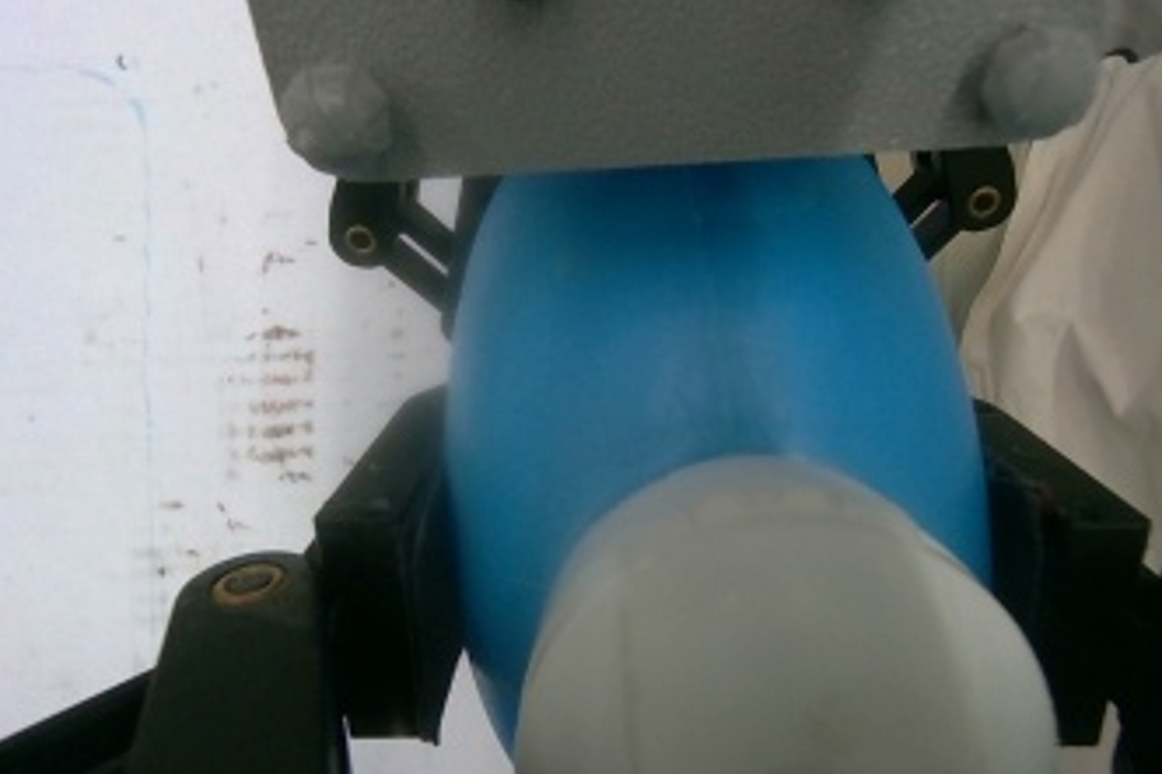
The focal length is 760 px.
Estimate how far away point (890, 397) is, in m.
0.076
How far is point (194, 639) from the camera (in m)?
0.062
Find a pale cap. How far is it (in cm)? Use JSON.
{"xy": [778, 649], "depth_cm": 5.3}
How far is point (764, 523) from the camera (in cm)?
5.9
